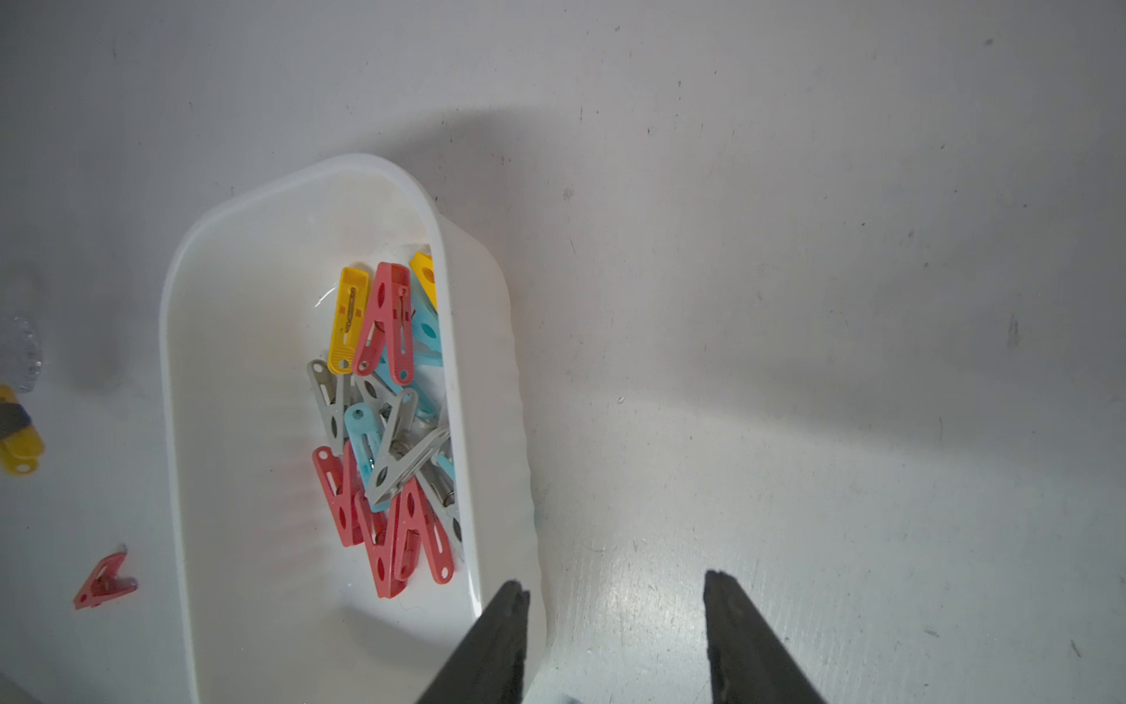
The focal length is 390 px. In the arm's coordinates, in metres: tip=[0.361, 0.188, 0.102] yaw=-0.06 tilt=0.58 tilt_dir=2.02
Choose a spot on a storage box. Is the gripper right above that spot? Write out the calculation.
Storage box: at (176, 365)
Spot straight below the gripper: (640, 489)
Error right in the picture ≈ -0.210 m
Error up in the picture ≈ 0.049 m
Picture right, in the arm's axes = (cos(yaw), sin(yaw)) = (cos(-0.06), sin(-0.06)) = (0.998, -0.060)
Picture up, in the arm's axes = (-sin(yaw), cos(yaw)) = (0.060, 0.998)
Move = error right × picture right + error up × picture up = -0.210 × (0.998, -0.060) + 0.049 × (0.060, 0.998) = (-0.207, 0.062) m
Target = tip + move = (0.361, 0.188) + (-0.207, 0.062) = (0.154, 0.250) m
Distance to move = √((-0.207)² + 0.062²) = 0.216 m
Lined up (within 0.02 m)? 0.216 ≥ 0.02, so no
